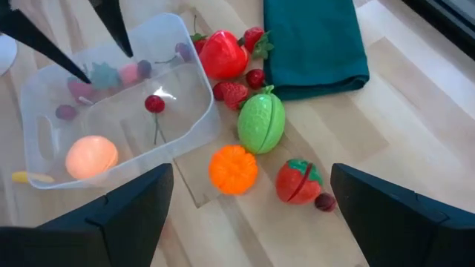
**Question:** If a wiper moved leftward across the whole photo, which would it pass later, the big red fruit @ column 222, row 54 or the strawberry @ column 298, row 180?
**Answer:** The big red fruit

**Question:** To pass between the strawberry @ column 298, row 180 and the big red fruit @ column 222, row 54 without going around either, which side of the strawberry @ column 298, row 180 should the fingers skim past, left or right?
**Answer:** Left

